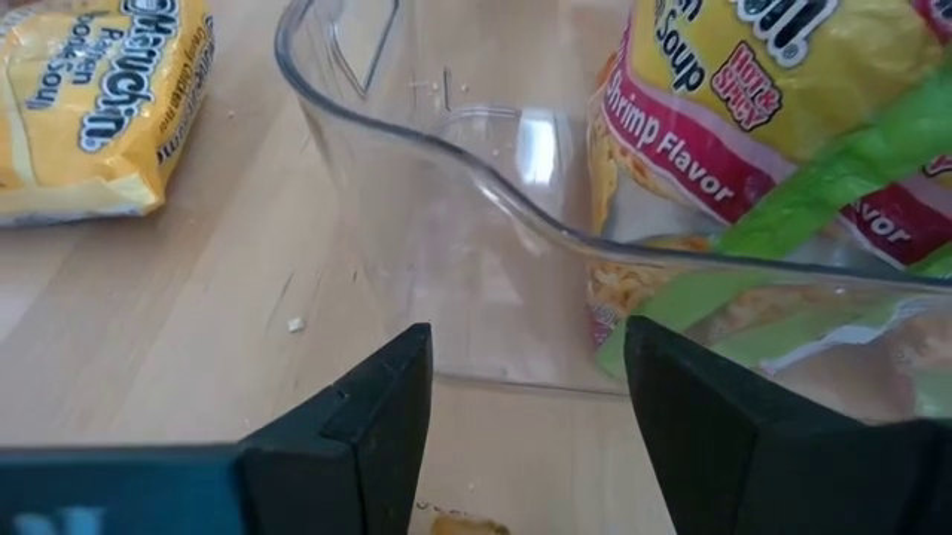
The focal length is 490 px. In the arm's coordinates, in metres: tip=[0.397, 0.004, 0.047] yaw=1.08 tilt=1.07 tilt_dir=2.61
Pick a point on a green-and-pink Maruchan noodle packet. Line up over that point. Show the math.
Green-and-pink Maruchan noodle packet: pixel (878, 155)
Spot straight below the gripper: (499, 434)
Offset right in the image ≈ 0.067 m
Offset up in the image ≈ 0.022 m
Image right, in the arm's axes = (cos(yaw), sin(yaw)) = (cos(1.08), sin(1.08)) = (0.471, 0.882)
Image up, in the arm's axes = (-sin(yaw), cos(yaw)) = (-0.882, 0.471)
Move = offset right × image right + offset up × image up = 0.067 × (0.471, 0.882) + 0.022 × (-0.882, 0.471) = (0.012, 0.069) m
Target = tip + move = (0.397, 0.004) + (0.012, 0.069) = (0.409, 0.073) m
Distance to move = √(0.012² + 0.069²) = 0.070 m
Lined up already (within 0.02 m)? 0.070 ≥ 0.02, so no
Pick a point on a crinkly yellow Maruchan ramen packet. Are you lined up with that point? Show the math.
Crinkly yellow Maruchan ramen packet: pixel (107, 58)
Spot straight below the gripper: (499, 434)
Offset right in the image ≈ -0.155 m
Offset up in the image ≈ 0.128 m
Image right, in the arm's axes = (cos(yaw), sin(yaw)) = (cos(1.08), sin(1.08)) = (0.471, 0.882)
Image up, in the arm's axes = (-sin(yaw), cos(yaw)) = (-0.882, 0.471)
Move = offset right × image right + offset up × image up = -0.155 × (0.471, 0.882) + 0.128 × (-0.882, 0.471) = (-0.186, -0.076) m
Target = tip + move = (0.397, 0.004) + (-0.186, -0.076) = (0.211, -0.072) m
Distance to move = √((-0.186)² + (-0.076)²) = 0.201 m
Lined up (within 0.02 m)? 0.201 ≥ 0.02, so no
